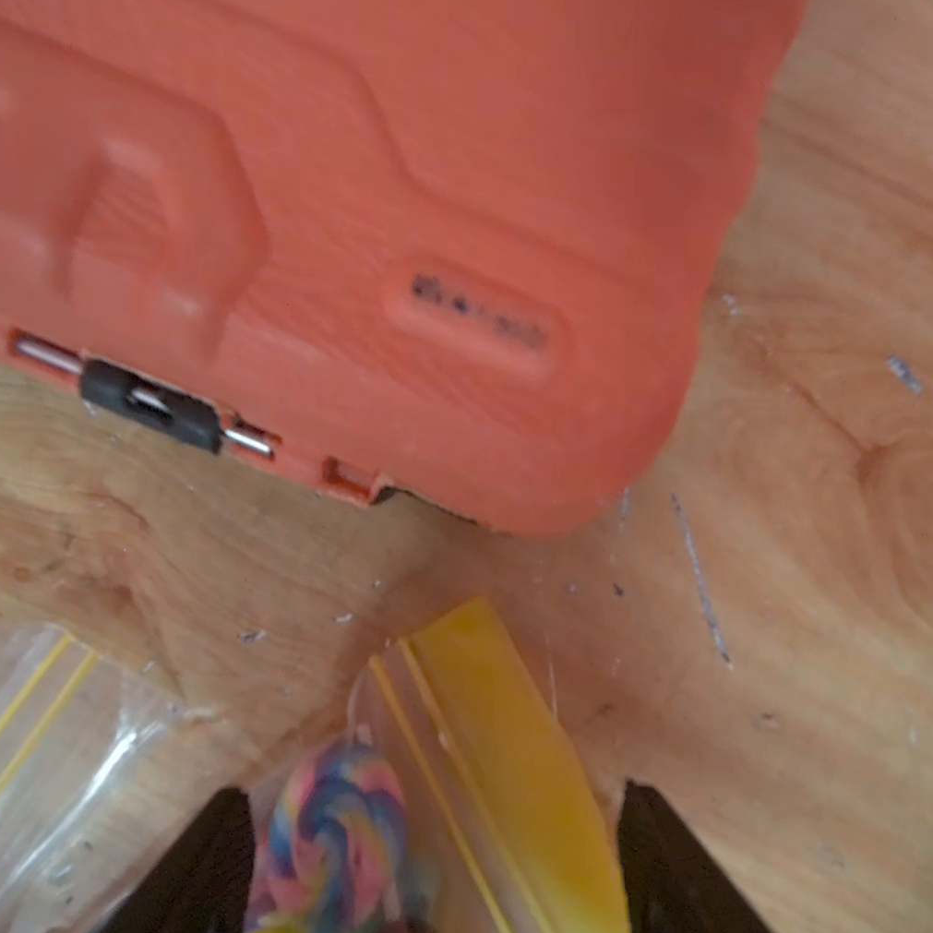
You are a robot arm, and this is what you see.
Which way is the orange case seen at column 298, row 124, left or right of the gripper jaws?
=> left
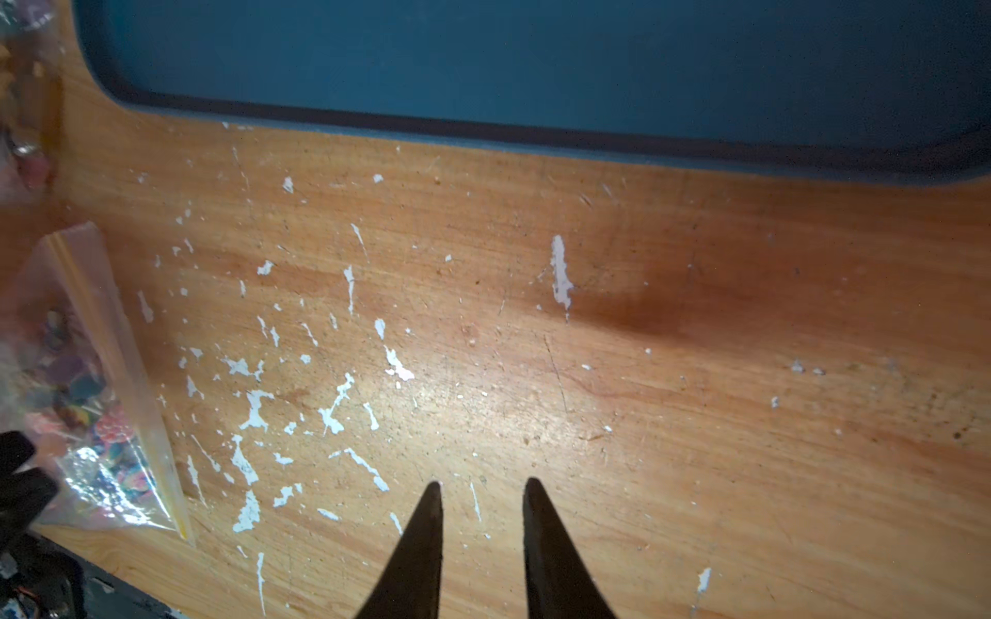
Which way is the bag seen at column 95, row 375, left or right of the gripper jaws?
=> left
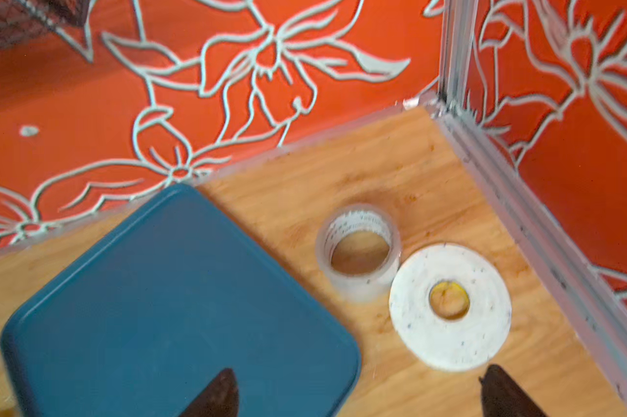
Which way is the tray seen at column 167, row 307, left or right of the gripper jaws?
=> left
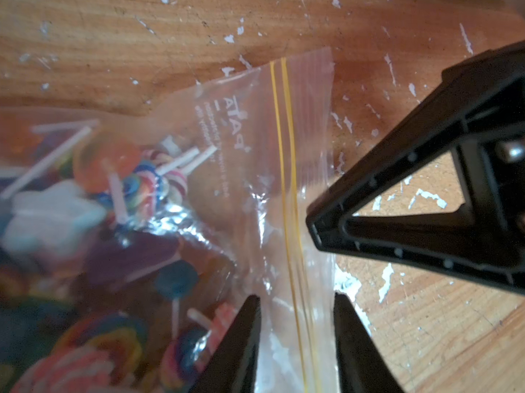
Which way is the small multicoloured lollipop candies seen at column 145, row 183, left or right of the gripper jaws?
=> left
